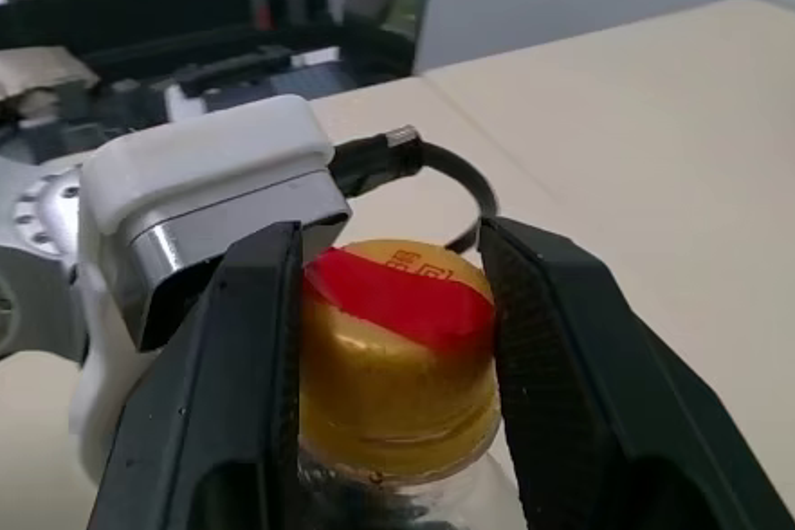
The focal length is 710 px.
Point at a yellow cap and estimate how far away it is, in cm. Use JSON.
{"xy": [397, 408], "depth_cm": 8.6}
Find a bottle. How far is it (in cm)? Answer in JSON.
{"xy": [410, 512], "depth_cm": 10.3}
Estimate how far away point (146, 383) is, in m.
0.066
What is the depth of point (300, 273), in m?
0.092
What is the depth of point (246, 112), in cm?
12.4
